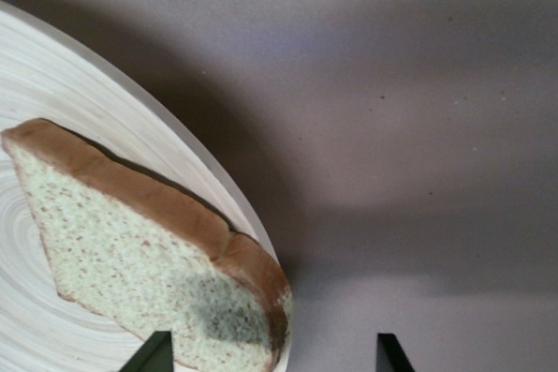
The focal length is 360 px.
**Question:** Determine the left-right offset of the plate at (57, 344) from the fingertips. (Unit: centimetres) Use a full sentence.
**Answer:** The TCP must translate sideways to align with the plate at (57, 344), by 17.0 cm left.

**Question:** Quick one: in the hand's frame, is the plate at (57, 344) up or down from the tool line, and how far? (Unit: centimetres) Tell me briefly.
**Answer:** Go 5.2 cm down.

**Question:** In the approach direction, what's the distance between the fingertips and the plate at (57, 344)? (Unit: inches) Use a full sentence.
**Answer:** The approach-axis offset between the TCP and the plate at (57, 344) is 3.9 in.

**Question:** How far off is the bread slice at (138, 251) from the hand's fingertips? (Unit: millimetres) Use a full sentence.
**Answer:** The bread slice at (138, 251) is located 73 mm from the end effector's fingertips.

